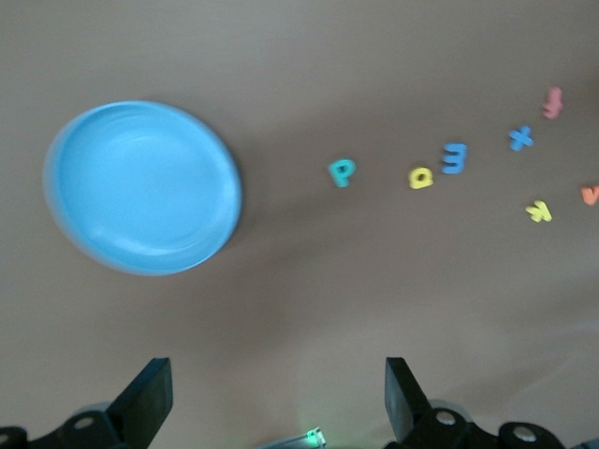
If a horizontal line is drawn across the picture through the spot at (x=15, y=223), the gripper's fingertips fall below it.
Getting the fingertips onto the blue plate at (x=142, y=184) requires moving 172 mm left, 90 mm up and 255 mm forward.
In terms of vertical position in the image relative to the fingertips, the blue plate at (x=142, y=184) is further up.
